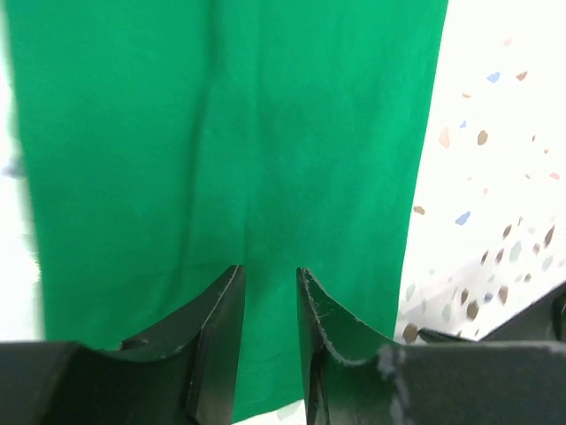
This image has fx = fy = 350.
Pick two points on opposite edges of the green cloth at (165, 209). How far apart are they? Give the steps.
Real size ≈ 20.4 cm
Edge pixels: (33, 209), (409, 209)
Apparent size = 409 − 33 = 376 px
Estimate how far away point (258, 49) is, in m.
0.155
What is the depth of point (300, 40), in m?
0.165
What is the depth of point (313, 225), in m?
0.192
